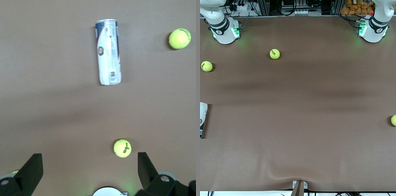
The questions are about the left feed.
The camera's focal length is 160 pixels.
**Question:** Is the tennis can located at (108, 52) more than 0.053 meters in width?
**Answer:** yep

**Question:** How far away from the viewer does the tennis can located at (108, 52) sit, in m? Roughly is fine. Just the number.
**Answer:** 0.53

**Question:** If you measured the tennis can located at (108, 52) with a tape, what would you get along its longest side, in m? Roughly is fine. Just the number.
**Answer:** 0.21

